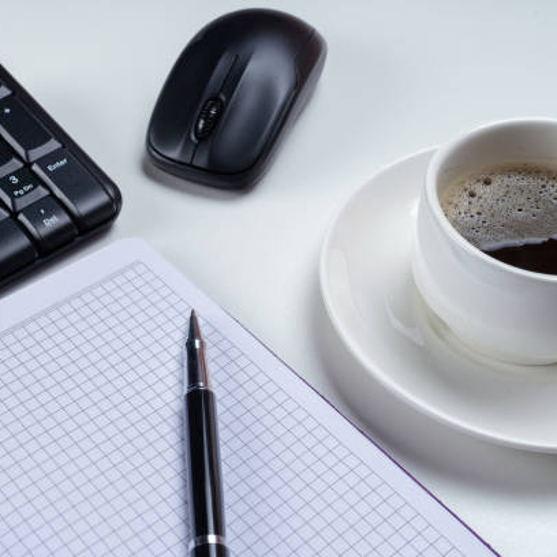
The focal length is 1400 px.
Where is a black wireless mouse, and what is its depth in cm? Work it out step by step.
Location: (234, 96)
Endpoints: (172, 172), (296, 18)
Size in the image = √((296 − 172)² + (172 − 18)²) = 198 px
Actual size ≈ 8.1 cm
Depth = focal length × actual size / size in the image = 1400 × 8.1 / 198 = 57.3 cm
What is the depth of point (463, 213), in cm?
49.9
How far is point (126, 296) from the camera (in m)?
0.517
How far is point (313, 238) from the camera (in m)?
0.553
